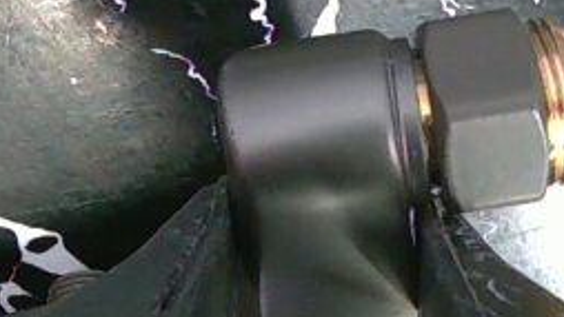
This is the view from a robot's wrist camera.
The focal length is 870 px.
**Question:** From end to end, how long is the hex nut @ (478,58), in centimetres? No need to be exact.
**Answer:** Tip to tip, the hex nut @ (478,58) measures about 3 cm.

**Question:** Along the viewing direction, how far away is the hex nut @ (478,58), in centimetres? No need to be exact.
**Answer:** The camera sees the hex nut @ (478,58) at a depth of 12 cm.

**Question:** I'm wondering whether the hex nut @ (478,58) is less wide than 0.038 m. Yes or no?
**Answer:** yes

